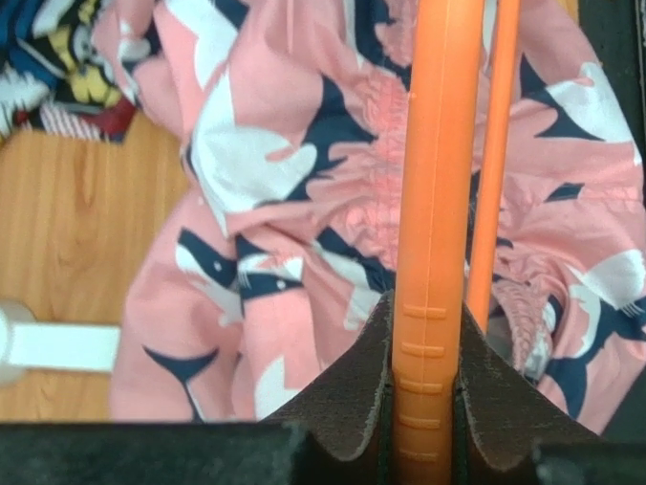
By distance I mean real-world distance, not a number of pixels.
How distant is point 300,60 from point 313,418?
0.856 feet

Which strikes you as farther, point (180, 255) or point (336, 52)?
point (180, 255)

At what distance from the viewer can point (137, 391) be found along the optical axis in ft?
1.329

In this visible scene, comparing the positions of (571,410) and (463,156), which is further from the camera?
(571,410)

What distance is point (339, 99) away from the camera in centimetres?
32.3

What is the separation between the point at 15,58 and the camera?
1.675ft

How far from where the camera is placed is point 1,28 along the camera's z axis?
0.480 meters

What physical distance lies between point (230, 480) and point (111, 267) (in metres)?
0.462

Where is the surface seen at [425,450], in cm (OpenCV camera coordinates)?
(1.6, 3.3, 9.6)

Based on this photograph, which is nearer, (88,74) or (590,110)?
(590,110)

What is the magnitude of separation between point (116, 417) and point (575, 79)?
345mm

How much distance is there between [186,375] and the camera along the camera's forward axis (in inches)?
15.36

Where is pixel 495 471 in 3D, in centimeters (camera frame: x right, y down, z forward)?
(1.4, 1.9, 4.9)

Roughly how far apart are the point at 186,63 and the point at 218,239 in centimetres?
10.3

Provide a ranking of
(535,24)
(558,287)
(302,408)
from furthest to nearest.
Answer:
(535,24) > (558,287) > (302,408)

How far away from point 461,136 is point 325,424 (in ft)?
0.148

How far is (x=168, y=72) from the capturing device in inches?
15.39

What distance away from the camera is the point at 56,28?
1.575ft

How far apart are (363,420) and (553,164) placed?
0.295 metres

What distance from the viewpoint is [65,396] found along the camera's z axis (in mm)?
469

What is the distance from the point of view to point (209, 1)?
366mm

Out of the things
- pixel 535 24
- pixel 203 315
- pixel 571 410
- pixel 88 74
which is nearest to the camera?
pixel 571 410

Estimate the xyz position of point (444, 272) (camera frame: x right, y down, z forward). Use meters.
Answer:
(0.019, 0.004, 0.093)
